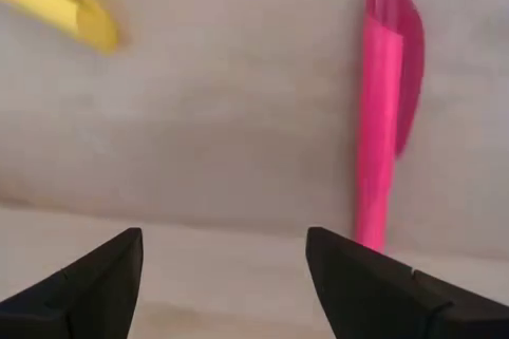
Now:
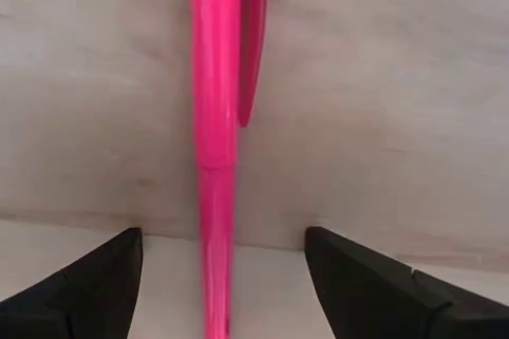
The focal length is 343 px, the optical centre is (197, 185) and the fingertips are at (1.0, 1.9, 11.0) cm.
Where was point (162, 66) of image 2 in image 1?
[333, 116]
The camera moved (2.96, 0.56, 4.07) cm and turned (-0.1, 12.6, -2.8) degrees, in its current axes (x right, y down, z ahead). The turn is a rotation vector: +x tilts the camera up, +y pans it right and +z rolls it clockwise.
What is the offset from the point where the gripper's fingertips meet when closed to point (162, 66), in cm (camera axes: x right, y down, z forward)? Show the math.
Match in image 1: (333, 116)
Lens distortion: small
With the camera's turn undone = (333, 116) rotated by (0.1, -12.6, 2.8) degrees = (255, 124)
Parallax in x = 255 - 162 = 93 px
Pixels from centre = 255 - 197 = 58 px
Depth = (focal length · move right - pixels from centre · move ahead) / parallax = (343 · 2.96 - 58 · 4.07) / 93 = (1015.28 - 236.06) / 93 = 779.22 / 93 = 8.4 cm
Right of the camera = (x - centre x) · depth / focal length = (162 - 197) · 8.4 / 343 = -0.9 cm
Down from the camera = (y - centre y) · depth / focal length = (66 - 185) · 8.4 / 343 = -2.9 cm
From the fingertips = (right, down, depth) - fingertips = (-0.9, -2.9, 8.4) - (1.0, 1.9, 11.0) = (-1.9, -4.8, -2.6) cm
Between the fingers? no
